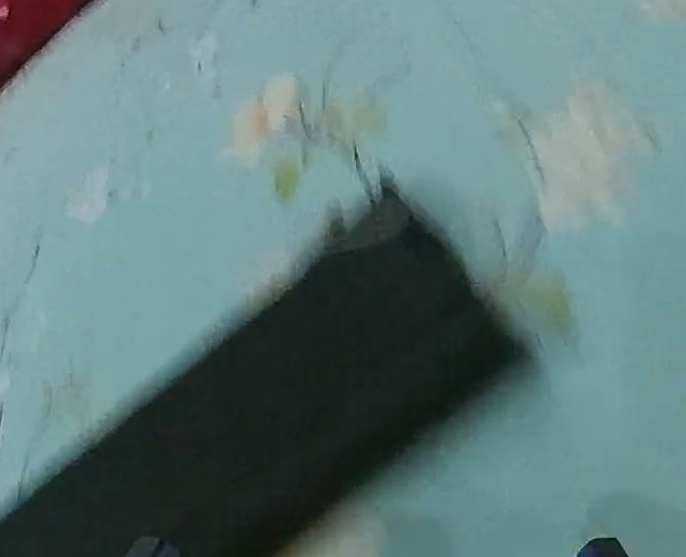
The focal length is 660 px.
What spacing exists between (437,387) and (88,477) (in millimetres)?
164

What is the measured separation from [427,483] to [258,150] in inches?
8.08

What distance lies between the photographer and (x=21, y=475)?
0.297m

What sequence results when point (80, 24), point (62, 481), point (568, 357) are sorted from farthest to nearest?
1. point (80, 24)
2. point (62, 481)
3. point (568, 357)

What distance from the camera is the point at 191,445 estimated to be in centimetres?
24.5

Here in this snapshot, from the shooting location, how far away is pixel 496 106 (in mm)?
262

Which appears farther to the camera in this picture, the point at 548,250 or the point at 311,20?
the point at 311,20

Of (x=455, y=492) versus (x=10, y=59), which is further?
(x=10, y=59)

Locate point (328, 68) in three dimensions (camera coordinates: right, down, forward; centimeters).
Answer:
(-0.8, -11.3, 34.2)

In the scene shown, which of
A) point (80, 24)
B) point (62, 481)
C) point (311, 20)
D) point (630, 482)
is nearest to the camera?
point (630, 482)

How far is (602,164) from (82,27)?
594 millimetres

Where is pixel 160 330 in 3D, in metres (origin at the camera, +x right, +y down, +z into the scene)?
(-0.085, 0.023, 0.299)

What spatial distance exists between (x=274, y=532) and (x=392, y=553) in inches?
1.73

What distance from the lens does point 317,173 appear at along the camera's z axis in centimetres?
29.9

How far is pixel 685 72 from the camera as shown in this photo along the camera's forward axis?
0.217 meters

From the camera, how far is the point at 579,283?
0.200m

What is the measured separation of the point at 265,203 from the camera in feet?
1.010

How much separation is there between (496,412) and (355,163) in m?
0.139

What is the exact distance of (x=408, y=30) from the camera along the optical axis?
32.4cm

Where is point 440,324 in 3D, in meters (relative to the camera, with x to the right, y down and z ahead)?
(0.033, 0.015, 0.217)

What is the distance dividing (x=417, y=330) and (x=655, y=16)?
0.169 meters

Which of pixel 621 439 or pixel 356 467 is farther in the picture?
pixel 356 467

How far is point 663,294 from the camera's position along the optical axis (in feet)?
0.596
